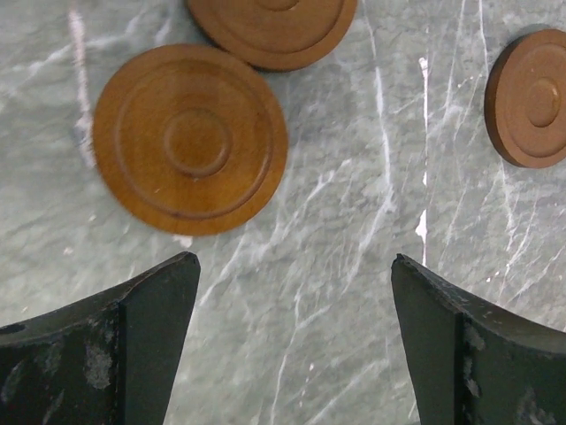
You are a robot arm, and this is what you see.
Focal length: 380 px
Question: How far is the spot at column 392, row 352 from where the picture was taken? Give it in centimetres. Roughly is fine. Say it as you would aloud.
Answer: Thirty-one centimetres

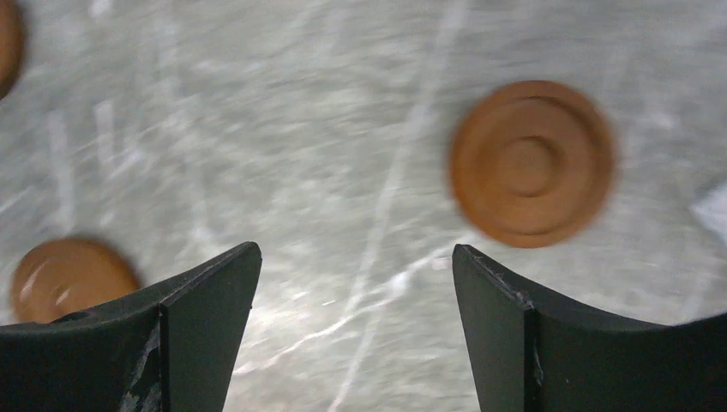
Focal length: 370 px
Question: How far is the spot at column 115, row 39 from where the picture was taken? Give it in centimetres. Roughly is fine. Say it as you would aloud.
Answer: Twenty-seven centimetres

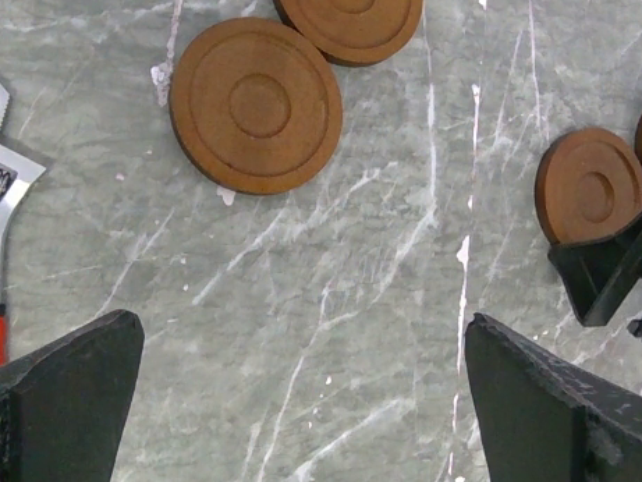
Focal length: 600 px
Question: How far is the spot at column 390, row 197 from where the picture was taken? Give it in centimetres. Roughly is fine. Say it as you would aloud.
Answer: Forty-two centimetres

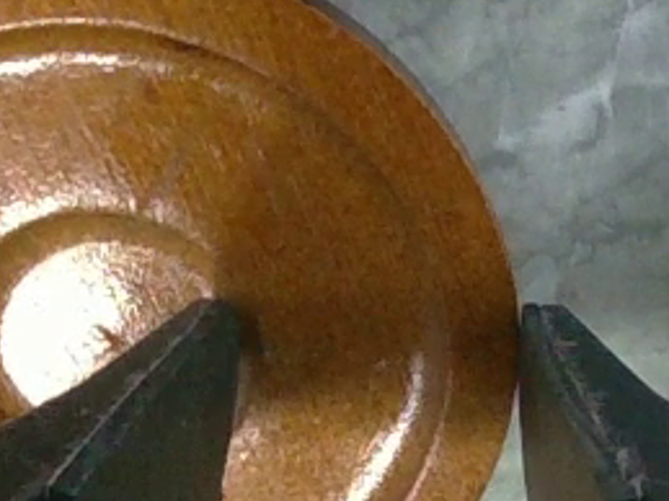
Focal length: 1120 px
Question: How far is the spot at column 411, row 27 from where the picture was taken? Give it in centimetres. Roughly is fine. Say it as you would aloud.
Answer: Fourteen centimetres

